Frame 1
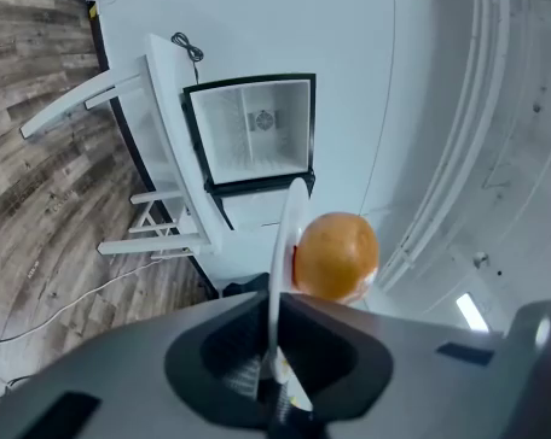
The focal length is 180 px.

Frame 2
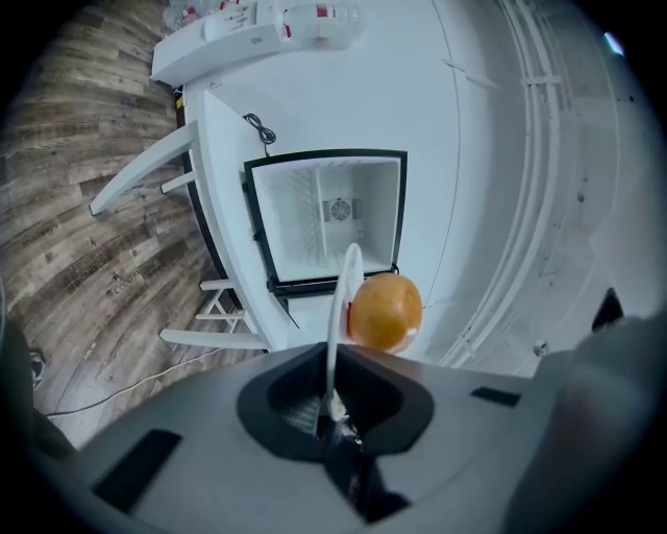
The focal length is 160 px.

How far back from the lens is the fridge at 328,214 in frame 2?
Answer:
0.646 meters
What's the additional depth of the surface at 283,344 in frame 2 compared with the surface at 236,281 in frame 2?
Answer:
0.233 meters
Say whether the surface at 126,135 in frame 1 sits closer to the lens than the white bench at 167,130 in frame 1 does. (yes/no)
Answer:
no
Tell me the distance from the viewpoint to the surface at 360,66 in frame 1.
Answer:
1.001 meters
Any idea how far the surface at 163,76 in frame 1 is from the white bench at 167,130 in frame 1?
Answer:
0.165 meters
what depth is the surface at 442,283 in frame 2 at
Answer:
1.599 meters
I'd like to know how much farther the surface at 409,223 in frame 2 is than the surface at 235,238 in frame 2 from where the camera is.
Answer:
0.849 meters
